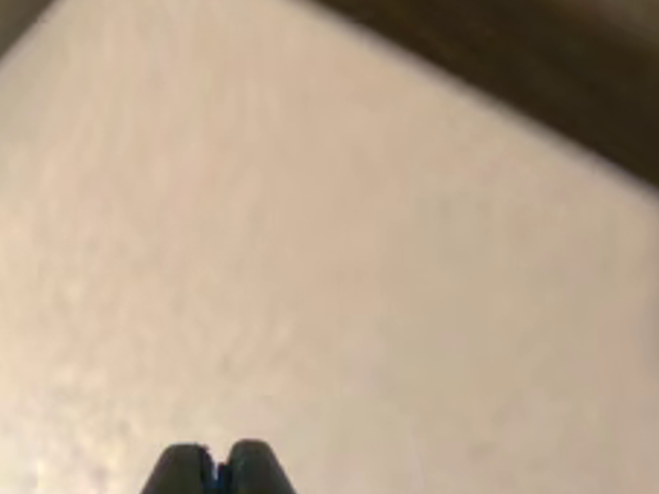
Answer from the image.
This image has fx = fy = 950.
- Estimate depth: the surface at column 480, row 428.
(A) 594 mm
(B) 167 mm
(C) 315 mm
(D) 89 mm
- B
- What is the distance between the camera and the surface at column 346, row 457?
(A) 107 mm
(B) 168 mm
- B
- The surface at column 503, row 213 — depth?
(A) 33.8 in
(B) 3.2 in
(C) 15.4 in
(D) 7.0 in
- D
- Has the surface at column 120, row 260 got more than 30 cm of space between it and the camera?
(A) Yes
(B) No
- B
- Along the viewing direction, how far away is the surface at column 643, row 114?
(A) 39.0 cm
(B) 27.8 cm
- B
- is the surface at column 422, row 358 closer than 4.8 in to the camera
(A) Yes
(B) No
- B
